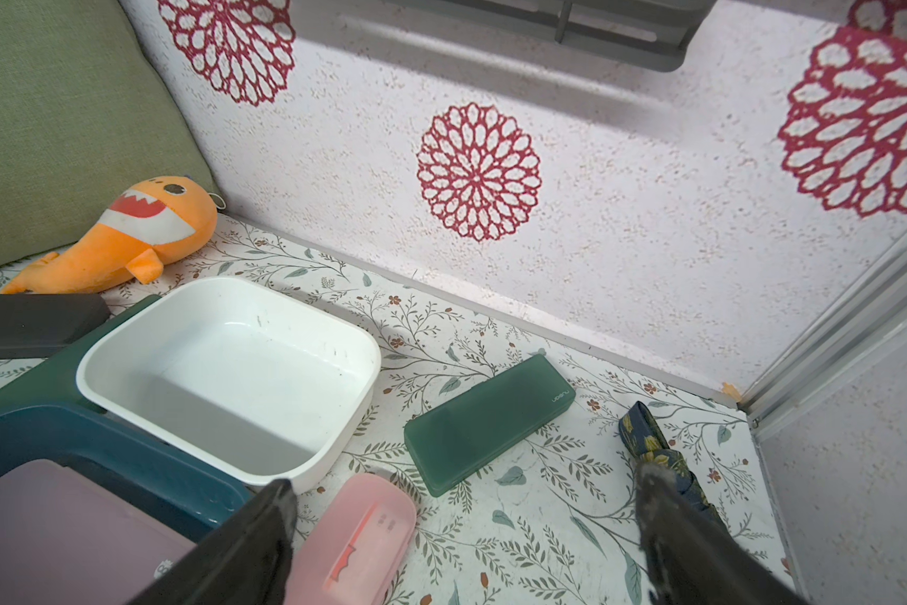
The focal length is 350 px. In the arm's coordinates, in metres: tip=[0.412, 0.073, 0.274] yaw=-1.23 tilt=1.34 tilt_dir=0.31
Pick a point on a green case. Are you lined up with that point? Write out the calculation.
Green case: pixel (455, 438)
Spot straight below the gripper: below the picture
Gap right in the picture: about 0.021 m
Gap up in the picture: about 0.155 m
Picture right, in the arm's axes = (cos(yaw), sin(yaw)) = (cos(-1.23), sin(-1.23)) = (0.334, -0.942)
Picture up, in the arm's axes = (-sin(yaw), cos(yaw)) = (0.942, 0.334)
Move = gap right * picture right + gap up * picture up = 0.021 * (0.334, -0.942) + 0.155 * (0.942, 0.334) = (0.153, 0.032) m
Target = tip + move = (0.412, 0.073) + (0.153, 0.032) = (0.565, 0.105) m
Distance to move = sqrt(0.153^2 + 0.032^2) = 0.156 m
Lined up (within 0.02 m)? 0.156 >= 0.02, so no
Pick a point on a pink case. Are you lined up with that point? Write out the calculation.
Pink case: pixel (345, 564)
Spot straight below the gripper: below the picture
Gap right in the picture: about -0.064 m
Gap up in the picture: about 0.050 m
Picture right, in the arm's axes = (cos(yaw), sin(yaw)) = (cos(-1.23), sin(-1.23)) = (0.334, -0.942)
Picture up, in the arm's axes = (-sin(yaw), cos(yaw)) = (0.942, 0.334)
Move = gap right * picture right + gap up * picture up = -0.064 * (0.334, -0.942) + 0.050 * (0.942, 0.334) = (0.026, 0.077) m
Target = tip + move = (0.412, 0.073) + (0.026, 0.077) = (0.438, 0.150) m
Distance to move = sqrt(0.026^2 + 0.077^2) = 0.081 m
Lined up (within 0.02 m)? 0.081 >= 0.02, so no
